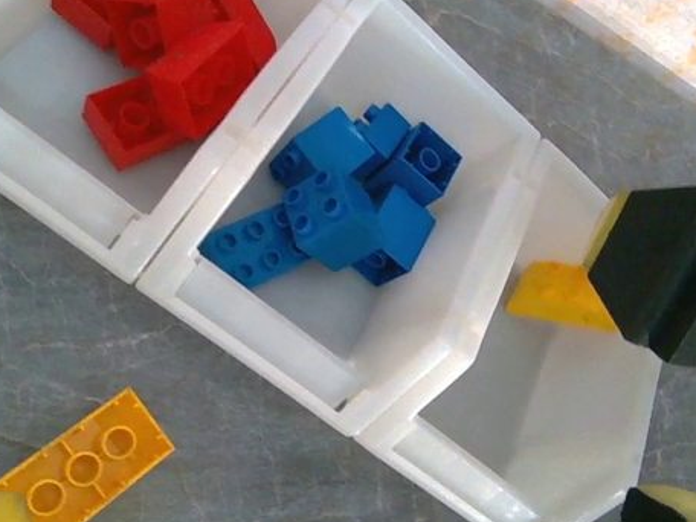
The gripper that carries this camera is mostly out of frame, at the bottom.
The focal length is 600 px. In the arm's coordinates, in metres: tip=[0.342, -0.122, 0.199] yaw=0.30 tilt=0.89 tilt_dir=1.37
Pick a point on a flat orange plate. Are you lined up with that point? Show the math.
Flat orange plate: pixel (84, 467)
Spot straight below the gripper: (113, 499)
Error right in the image ~ -0.011 m
Error up in the image ~ 0.012 m
Image right, in the arm's axes = (cos(yaw), sin(yaw)) = (cos(0.30), sin(0.30)) = (0.955, 0.296)
Image up, in the arm's axes = (-sin(yaw), cos(yaw)) = (-0.296, 0.955)
Move = error right * image right + error up * image up = -0.011 * (0.955, 0.296) + 0.012 * (-0.296, 0.955) = (-0.014, 0.008) m
Goal = tip + move = (0.342, -0.122) + (-0.014, 0.008) = (0.328, -0.114) m
Length of the move = sqrt((-0.014)**2 + 0.008**2) = 0.016 m
Lined up (within 0.02 m)? 0.016 < 0.02, so yes
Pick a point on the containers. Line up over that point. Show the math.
Containers: pixel (161, 254)
Spot straight below the gripper: (113, 499)
Error right in the image ~ 0.006 m
Error up in the image ~ 0.094 m
Image right, in the arm's axes = (cos(yaw), sin(yaw)) = (cos(0.30), sin(0.30)) = (0.955, 0.296)
Image up, in the arm's axes = (-sin(yaw), cos(yaw)) = (-0.296, 0.955)
Move = error right * image right + error up * image up = 0.006 * (0.955, 0.296) + 0.094 * (-0.296, 0.955) = (-0.022, 0.092) m
Goal = tip + move = (0.342, -0.122) + (-0.022, 0.092) = (0.320, -0.030) m
Length of the move = sqrt((-0.022)**2 + 0.092**2) = 0.095 m
Lined up to begin with (within 0.02 m)? 0.095 >= 0.02, so no
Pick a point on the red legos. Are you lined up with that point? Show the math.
Red legos: pixel (161, 45)
Spot straight below the gripper: (113, 499)
Error right in the image ~ 0.002 m
Error up in the image ~ 0.198 m
Image right, in the arm's axes = (cos(yaw), sin(yaw)) = (cos(0.30), sin(0.30)) = (0.955, 0.296)
Image up, in the arm's axes = (-sin(yaw), cos(yaw)) = (-0.296, 0.955)
Move = error right * image right + error up * image up = 0.002 * (0.955, 0.296) + 0.198 * (-0.296, 0.955) = (-0.057, 0.190) m
Goal = tip + move = (0.342, -0.122) + (-0.057, 0.190) = (0.285, 0.068) m
Length of the move = sqrt((-0.057)**2 + 0.190**2) = 0.198 m
Lined up (within 0.02 m)? 0.198 >= 0.02, so no
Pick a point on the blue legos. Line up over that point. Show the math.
Blue legos: pixel (344, 205)
Spot straight below the gripper: (113, 499)
Error right in the image ~ 0.084 m
Error up in the image ~ 0.126 m
Image right, in the arm's axes = (cos(yaw), sin(yaw)) = (cos(0.30), sin(0.30)) = (0.955, 0.296)
Image up, in the arm's axes = (-sin(yaw), cos(yaw)) = (-0.296, 0.955)
Move = error right * image right + error up * image up = 0.084 * (0.955, 0.296) + 0.126 * (-0.296, 0.955) = (0.043, 0.145) m
Goal = tip + move = (0.342, -0.122) + (0.043, 0.145) = (0.385, 0.023) m
Length of the move = sqrt(0.043**2 + 0.145**2) = 0.151 m
Lined up to begin with (within 0.02 m)? 0.151 >= 0.02, so no
